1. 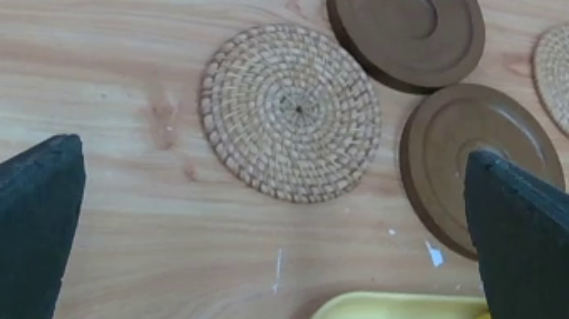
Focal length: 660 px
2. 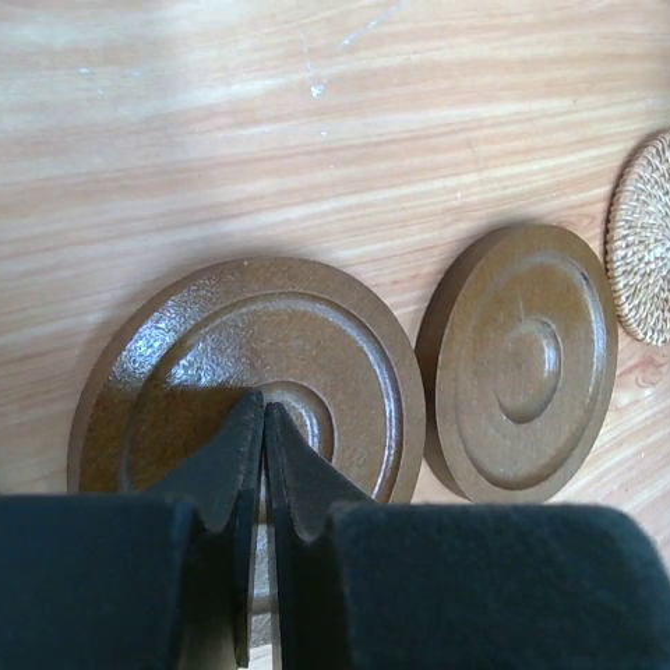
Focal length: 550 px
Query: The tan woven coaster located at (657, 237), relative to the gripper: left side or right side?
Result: right
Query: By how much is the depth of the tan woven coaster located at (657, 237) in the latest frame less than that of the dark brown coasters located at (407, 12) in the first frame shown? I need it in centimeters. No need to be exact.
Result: 17
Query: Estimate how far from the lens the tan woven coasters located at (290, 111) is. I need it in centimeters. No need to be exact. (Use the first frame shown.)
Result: 37
